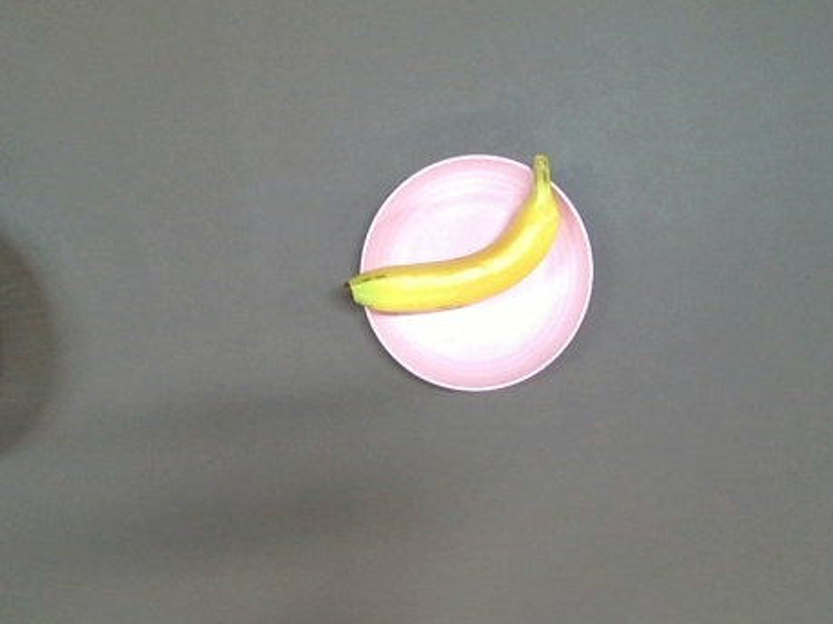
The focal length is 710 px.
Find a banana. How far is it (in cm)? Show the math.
Position in the image: (416, 287)
Endpoints: (387, 311), (554, 201)
Size in pixels = √((554 − 387)² + (311 − 201)²) = 200 px
Real size ≈ 16.1 cm
Depth = focal length × real size / size in pixels = 710 × 16.1 / 200 = 57.2 cm
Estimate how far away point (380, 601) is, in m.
0.681
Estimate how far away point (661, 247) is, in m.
0.615
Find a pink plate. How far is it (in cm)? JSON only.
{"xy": [452, 205], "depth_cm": 60.2}
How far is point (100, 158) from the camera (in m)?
0.599
